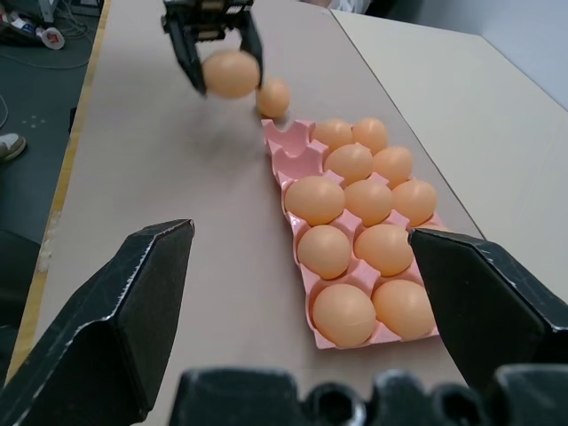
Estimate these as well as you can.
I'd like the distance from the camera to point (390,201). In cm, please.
About 28.9 centimetres
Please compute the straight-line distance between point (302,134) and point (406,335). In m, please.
About 0.215 metres
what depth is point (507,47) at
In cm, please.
About 68.8 centimetres
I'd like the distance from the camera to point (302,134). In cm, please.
About 36.0 centimetres
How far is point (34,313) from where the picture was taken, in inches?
About 8.4 inches
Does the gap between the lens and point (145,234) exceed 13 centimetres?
Nope
